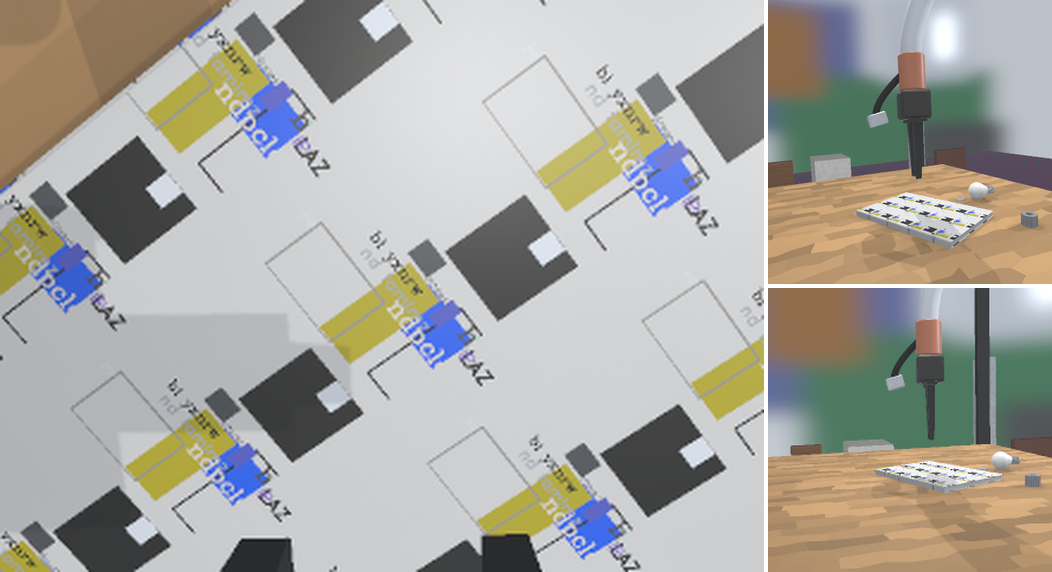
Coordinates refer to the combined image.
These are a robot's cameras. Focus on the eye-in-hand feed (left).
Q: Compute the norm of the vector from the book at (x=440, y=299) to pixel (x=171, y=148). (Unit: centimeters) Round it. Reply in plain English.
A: Straight-line distance, the book at (x=440, y=299) to pixel (x=171, y=148): 6 centimeters.
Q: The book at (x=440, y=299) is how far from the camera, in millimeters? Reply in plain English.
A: The book at (x=440, y=299) appears at a camera distance of 173 millimeters.
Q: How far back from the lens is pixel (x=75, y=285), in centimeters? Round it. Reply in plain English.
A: The estimated depth of pixel (x=75, y=285) from the camera is 18 centimeters.
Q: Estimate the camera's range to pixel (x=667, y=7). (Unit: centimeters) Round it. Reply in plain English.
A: From the lens, pixel (x=667, y=7) is about 15 centimeters away.
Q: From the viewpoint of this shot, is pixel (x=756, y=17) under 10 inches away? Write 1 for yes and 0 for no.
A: 1
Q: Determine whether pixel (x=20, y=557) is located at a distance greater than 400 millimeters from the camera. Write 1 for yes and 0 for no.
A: 0
